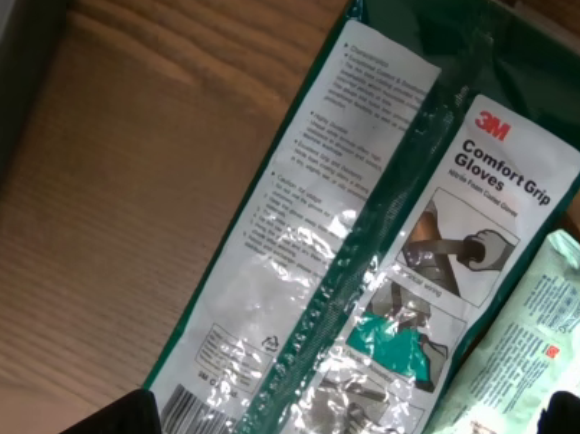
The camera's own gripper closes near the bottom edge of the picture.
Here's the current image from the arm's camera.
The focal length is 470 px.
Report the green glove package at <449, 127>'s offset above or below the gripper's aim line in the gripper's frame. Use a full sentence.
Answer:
The gripper's vertical error to the green glove package at <449, 127>, expressed in its own frame, is 1.2 in up.
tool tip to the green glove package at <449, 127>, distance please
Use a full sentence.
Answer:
The distance separating the green glove package at <449, 127> from the fingertips is 6.1 in.
